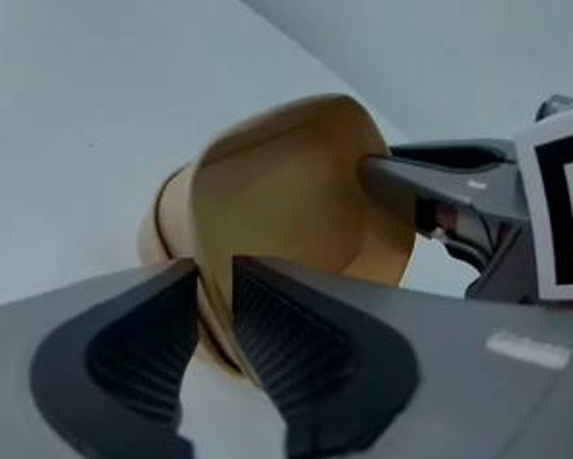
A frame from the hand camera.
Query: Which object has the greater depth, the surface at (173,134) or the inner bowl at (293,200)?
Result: the surface at (173,134)
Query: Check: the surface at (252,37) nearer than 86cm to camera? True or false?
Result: true
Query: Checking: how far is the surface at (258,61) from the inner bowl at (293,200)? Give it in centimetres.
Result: 26.0cm
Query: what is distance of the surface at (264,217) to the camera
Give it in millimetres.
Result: 168mm
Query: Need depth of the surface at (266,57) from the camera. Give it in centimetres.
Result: 36.2cm
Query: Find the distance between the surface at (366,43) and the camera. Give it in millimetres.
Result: 514mm
